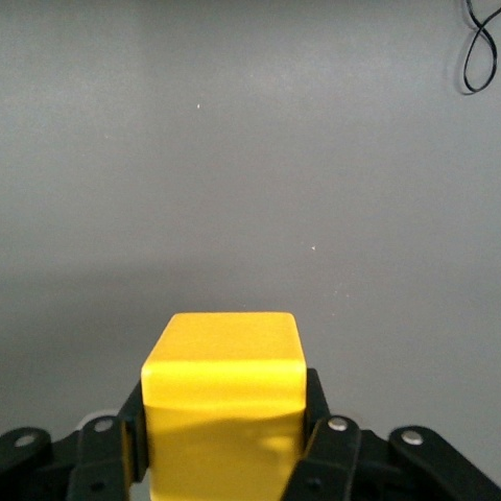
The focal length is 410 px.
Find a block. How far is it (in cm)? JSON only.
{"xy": [223, 402], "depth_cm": 11.6}
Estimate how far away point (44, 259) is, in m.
0.55
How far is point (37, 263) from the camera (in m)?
0.55
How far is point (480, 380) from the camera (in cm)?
60.9
